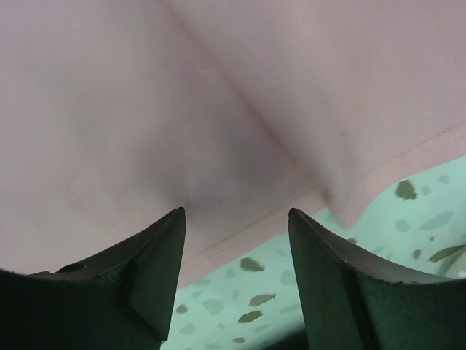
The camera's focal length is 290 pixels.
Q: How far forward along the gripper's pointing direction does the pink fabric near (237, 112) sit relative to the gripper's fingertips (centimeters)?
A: 2.7 cm along the approach axis.
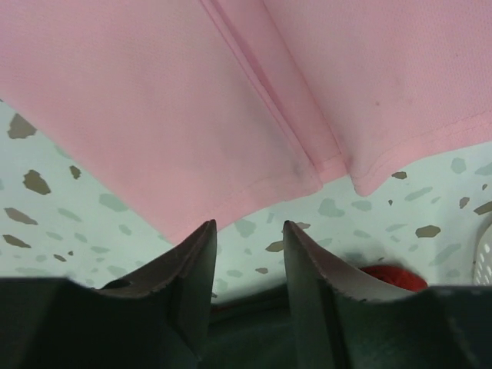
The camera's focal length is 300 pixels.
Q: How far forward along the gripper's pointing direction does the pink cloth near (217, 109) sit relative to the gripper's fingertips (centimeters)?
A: 5.2 cm along the approach axis.
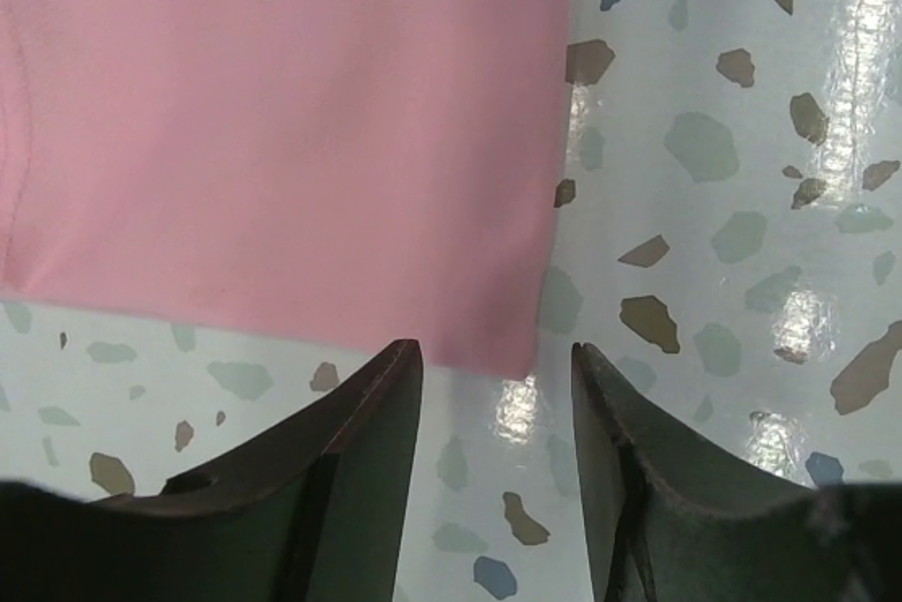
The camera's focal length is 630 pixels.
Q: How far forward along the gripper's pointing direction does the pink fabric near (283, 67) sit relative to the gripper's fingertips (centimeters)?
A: 8.2 cm along the approach axis.
